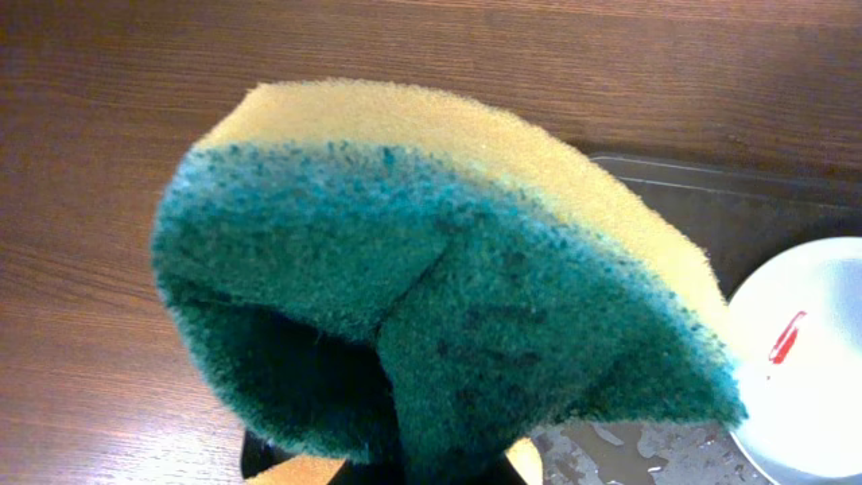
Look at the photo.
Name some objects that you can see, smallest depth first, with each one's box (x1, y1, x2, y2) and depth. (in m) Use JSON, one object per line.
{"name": "white plate", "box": [730, 237, 862, 485], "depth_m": 0.320}
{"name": "black tray", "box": [241, 154, 862, 485], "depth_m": 0.330}

